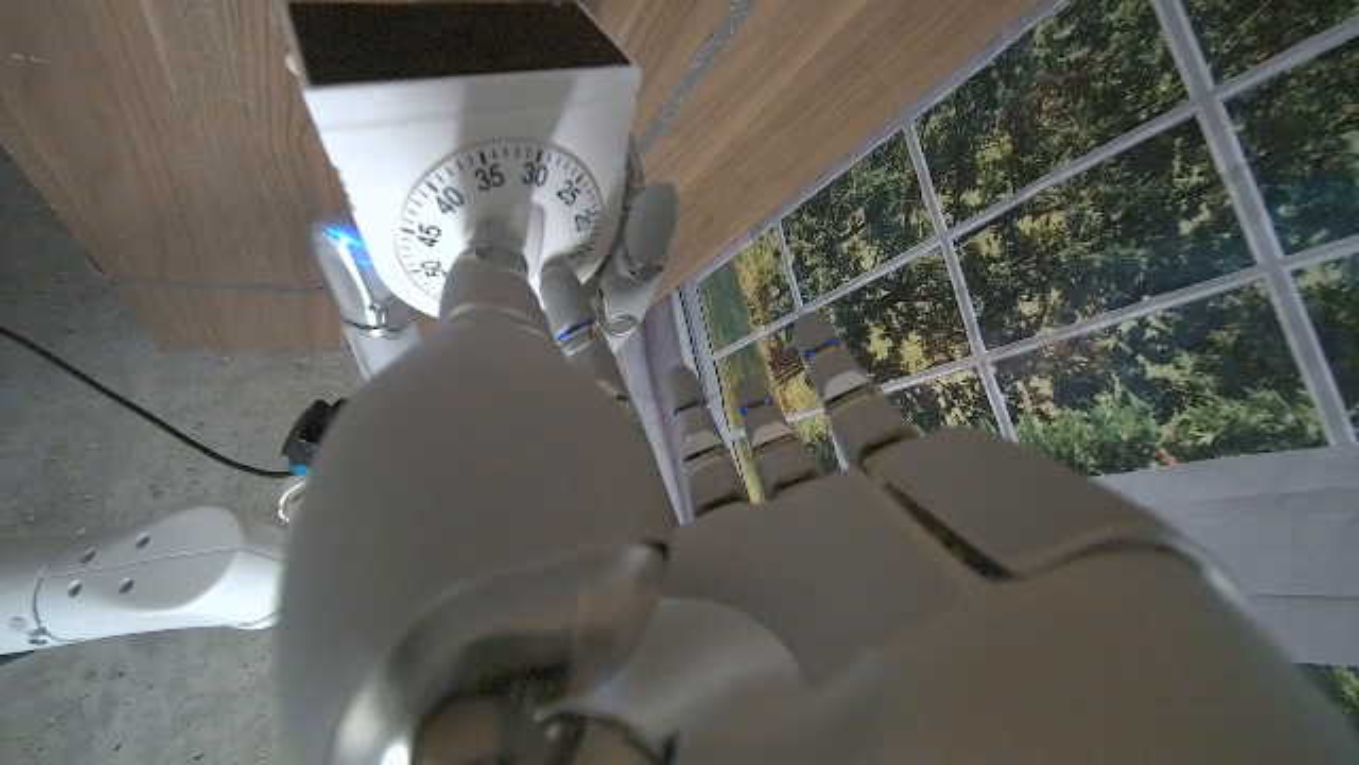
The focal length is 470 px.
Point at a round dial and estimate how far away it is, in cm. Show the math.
Pixel: (517, 183)
Endpoints: (398, 242), (594, 186)
Span in pixels = √((594 − 398)² + (242 − 186)²) = 204 px
True span ≈ 6.1 cm
Depth = focal length × true span / span in pixels = 470 × 6.1 / 204 = 14.1 cm
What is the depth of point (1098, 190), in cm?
42.3
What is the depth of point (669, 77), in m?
0.427
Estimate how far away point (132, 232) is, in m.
0.465
